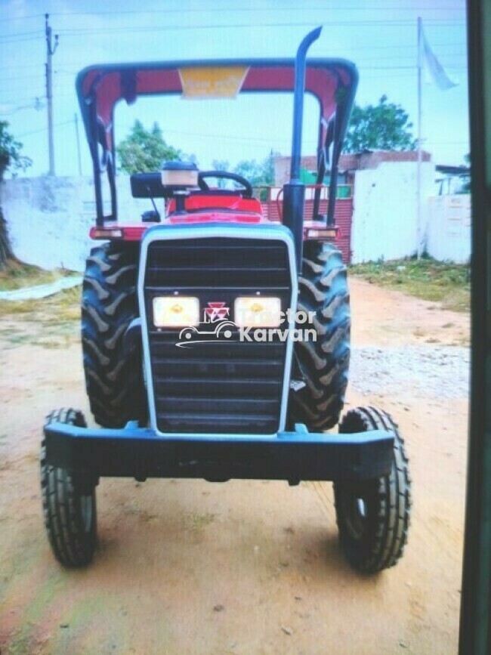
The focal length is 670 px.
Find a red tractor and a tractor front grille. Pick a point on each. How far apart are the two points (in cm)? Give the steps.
Red tractor: at (222, 328), depth: about 257.5 cm
Tractor front grille: at (211, 360), depth: about 263.6 cm
Difference in the image plane: about 13.5 cm
Depth difference = 263.6 - 257.5 = 6.1 cm
Distance = sqrt(difference in the image plane^2 + depth difference^2) = sqrt(13.5^2 + 6.1^2) = 14.8 cm
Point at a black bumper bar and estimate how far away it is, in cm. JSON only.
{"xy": [220, 453], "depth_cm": 250.8}
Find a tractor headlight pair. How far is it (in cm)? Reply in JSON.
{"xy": [241, 312], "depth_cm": 255.9}
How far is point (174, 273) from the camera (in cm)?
252.8
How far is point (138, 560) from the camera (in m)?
3.05
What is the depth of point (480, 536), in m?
2.02
